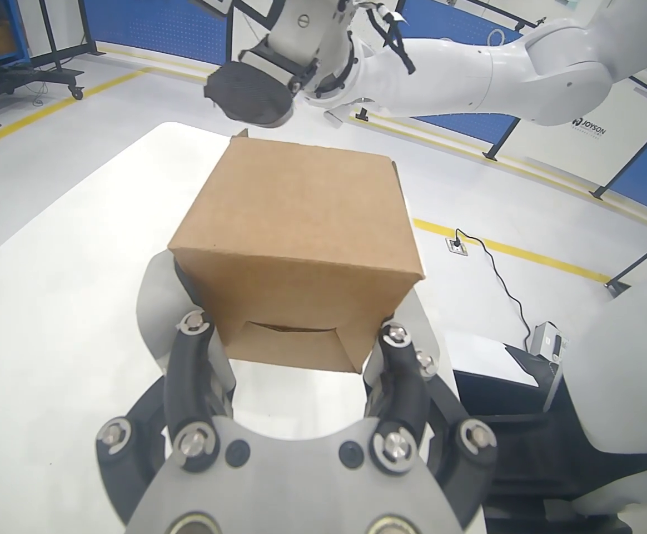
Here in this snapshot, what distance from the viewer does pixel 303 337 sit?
4.56 inches

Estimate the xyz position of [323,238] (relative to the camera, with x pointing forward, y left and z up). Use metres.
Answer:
(0.088, 0.000, 0.009)

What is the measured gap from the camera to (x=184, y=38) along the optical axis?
2.357 meters

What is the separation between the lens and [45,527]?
0.476 feet

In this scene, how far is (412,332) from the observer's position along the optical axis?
0.340ft

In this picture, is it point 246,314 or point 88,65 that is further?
point 88,65

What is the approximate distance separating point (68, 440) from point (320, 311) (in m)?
0.259

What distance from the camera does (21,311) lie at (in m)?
0.233

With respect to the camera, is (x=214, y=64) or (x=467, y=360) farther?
(x=214, y=64)

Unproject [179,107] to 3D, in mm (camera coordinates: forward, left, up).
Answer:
(1978, 1143, 1280)

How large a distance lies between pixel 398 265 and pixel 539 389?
0.819m

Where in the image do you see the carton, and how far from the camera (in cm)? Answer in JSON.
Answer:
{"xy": [296, 236], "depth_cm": 8.6}

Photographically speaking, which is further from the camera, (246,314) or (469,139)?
(469,139)

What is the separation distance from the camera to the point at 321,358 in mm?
132

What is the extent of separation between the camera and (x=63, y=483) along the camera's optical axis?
167mm

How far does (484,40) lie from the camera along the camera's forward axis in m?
2.278

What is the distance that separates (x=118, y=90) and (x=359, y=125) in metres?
2.186

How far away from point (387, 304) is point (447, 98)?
1.057 ft
